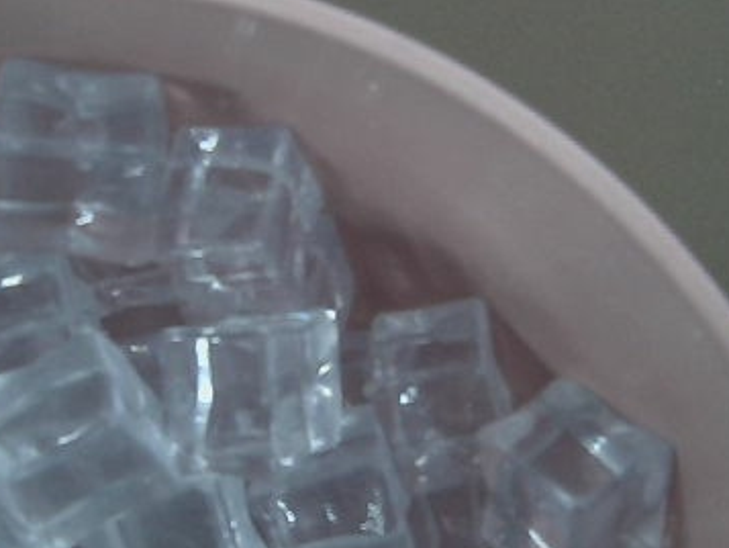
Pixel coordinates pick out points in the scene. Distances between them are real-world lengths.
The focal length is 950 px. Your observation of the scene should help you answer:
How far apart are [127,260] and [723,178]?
13.2 centimetres

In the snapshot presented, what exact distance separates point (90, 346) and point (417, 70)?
66 millimetres

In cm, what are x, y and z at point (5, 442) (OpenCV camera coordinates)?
(-5.5, 2.6, 14.3)

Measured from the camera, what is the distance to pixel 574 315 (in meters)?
0.145

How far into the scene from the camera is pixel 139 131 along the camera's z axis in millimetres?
144

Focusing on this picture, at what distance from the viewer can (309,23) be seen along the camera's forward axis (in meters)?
0.120

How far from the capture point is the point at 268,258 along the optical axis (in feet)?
0.497

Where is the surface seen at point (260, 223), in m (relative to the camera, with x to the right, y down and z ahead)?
(-0.016, -0.008, 0.149)

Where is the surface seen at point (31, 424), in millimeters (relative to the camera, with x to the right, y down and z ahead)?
(-52, 23, 144)

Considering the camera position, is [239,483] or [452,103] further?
[239,483]

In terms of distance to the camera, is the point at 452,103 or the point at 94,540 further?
the point at 94,540

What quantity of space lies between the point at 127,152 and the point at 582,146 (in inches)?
4.33

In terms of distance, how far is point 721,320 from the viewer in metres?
0.193

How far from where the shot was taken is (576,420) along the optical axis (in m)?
0.151

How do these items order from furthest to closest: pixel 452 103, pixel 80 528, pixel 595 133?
pixel 595 133 → pixel 80 528 → pixel 452 103

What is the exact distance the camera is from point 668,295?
13.4 centimetres

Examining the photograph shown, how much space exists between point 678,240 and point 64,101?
0.133 meters

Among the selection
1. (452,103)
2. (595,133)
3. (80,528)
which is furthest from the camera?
(595,133)

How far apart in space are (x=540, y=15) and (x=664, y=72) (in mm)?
30

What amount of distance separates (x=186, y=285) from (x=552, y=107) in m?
0.103

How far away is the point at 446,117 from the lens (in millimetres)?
126

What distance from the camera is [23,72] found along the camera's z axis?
5.46 inches

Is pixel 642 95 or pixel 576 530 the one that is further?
pixel 642 95
